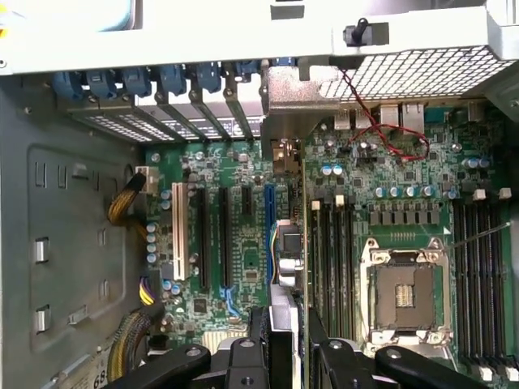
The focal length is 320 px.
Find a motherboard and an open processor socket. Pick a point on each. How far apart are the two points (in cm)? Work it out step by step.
Motherboard: at (244, 267), depth ≈ 29.2 cm
Open processor socket: at (402, 296), depth ≈ 27.9 cm
Gap across the image ≈ 14.2 cm
Depth gap = 29.2 - 27.9 = 1.3 cm
Total distance = sqrt(gap across the image^2 + depth gap^2) = sqrt(14.2^2 + 1.3^2) = 14.3 cm
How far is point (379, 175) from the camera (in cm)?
28.4
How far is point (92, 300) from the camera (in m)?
0.223
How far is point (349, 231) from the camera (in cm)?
28.1
